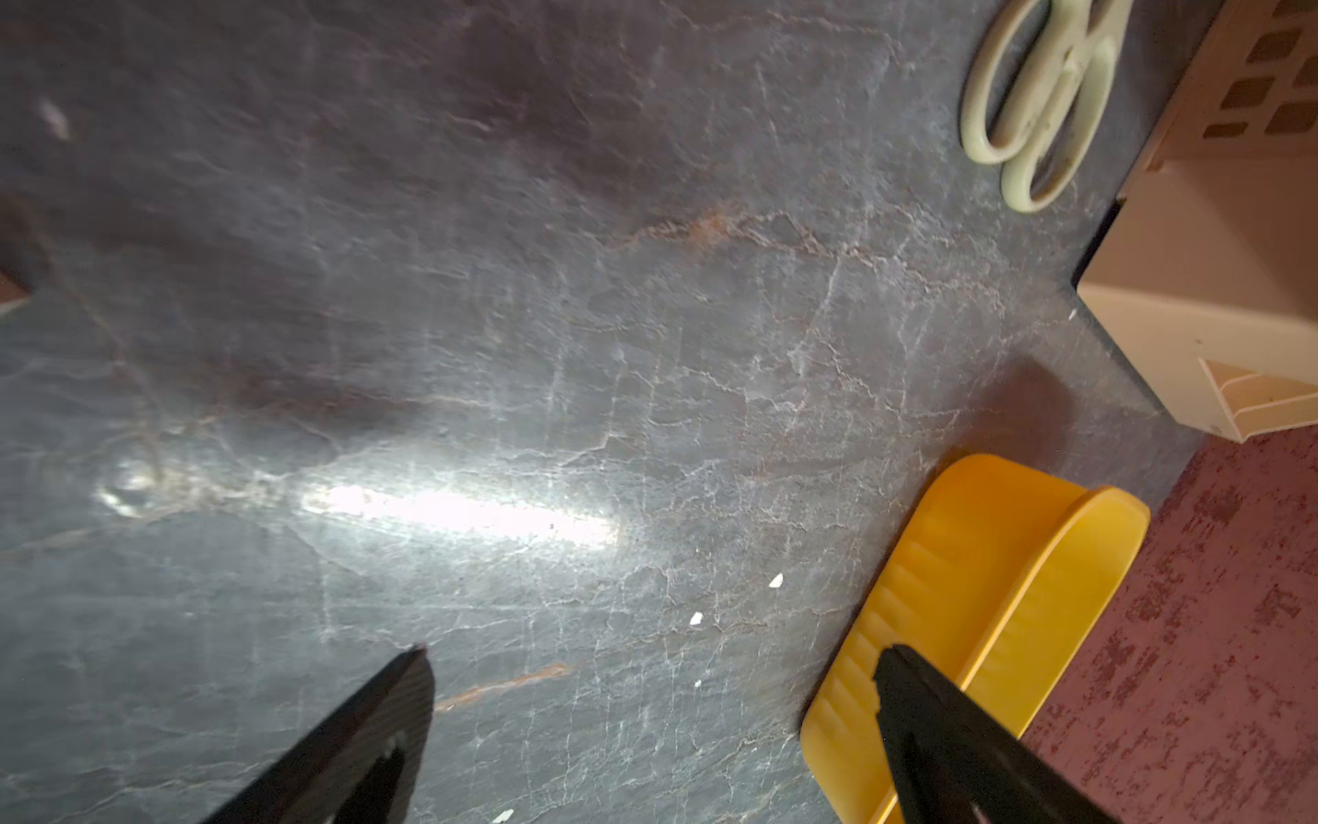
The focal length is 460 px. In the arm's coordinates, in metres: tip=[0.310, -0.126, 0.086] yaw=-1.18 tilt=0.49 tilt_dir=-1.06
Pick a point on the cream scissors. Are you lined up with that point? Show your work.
Cream scissors: pixel (1068, 70)
Where the gripper would land: (550, 486)
Gap right in the picture ≈ 0.219 m
Gap up in the picture ≈ 0.125 m
Picture right, in the arm's axes = (cos(yaw), sin(yaw)) = (cos(-1.18), sin(-1.18)) = (0.381, -0.925)
Picture up, in the arm's axes = (-sin(yaw), cos(yaw)) = (0.925, 0.381)
Move = gap right * picture right + gap up * picture up = 0.219 * (0.381, -0.925) + 0.125 * (0.925, 0.381) = (0.199, -0.155) m
New position = tip + move = (0.310, -0.126) + (0.199, -0.155) = (0.509, -0.281) m
Length of the move = sqrt(0.199^2 + (-0.155)^2) = 0.252 m
Lined up (within 0.02 m)? 0.252 >= 0.02, so no
